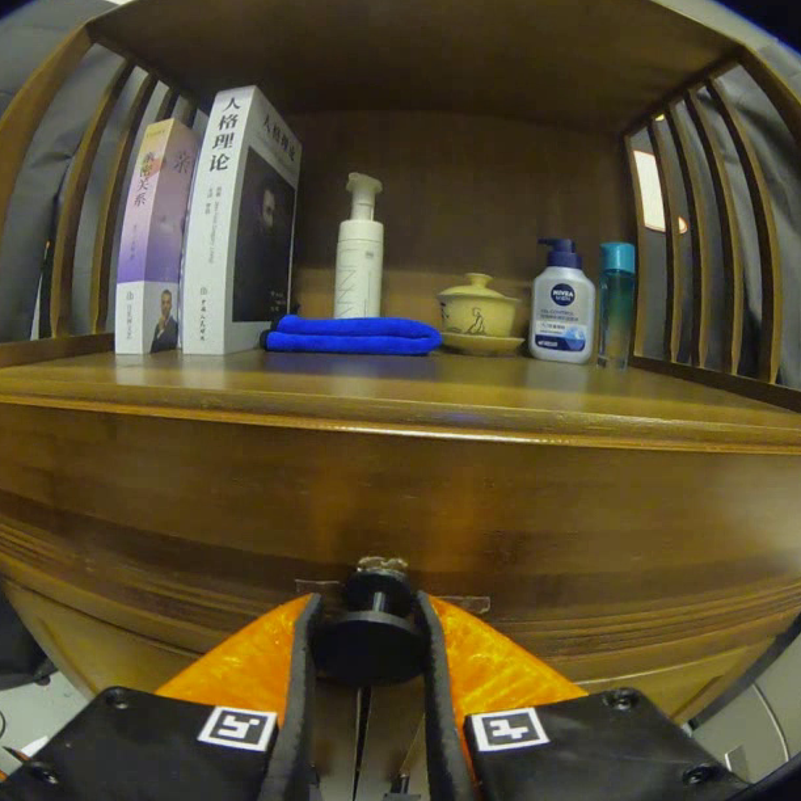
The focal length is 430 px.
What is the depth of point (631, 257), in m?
0.32
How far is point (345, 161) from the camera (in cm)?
41.5
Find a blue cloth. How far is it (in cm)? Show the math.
Location: (353, 337)
Endpoints: (265, 333), (439, 337)
Apparent size = sqrt((439 - 265)^2 + (337 - 333)^2) = 174 px
Real size ≈ 13.5 cm
Distance = focal length * real size / apparent size = 430 * 13.5 / 174 = 33.4 cm
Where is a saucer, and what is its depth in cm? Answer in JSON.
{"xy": [469, 344], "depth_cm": 35.9}
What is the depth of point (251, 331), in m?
0.33
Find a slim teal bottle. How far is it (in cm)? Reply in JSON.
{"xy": [615, 252], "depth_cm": 32.1}
